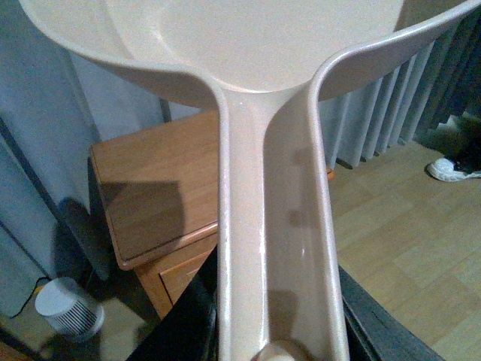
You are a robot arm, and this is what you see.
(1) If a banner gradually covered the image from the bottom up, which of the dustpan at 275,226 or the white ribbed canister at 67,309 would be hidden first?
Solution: the white ribbed canister
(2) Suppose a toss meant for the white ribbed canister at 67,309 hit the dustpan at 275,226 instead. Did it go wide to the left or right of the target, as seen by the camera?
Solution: right
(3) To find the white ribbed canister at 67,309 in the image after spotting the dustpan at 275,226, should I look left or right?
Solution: left
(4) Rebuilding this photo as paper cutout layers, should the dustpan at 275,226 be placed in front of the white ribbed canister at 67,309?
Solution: yes
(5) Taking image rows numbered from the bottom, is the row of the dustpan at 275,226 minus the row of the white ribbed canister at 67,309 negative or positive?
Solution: positive
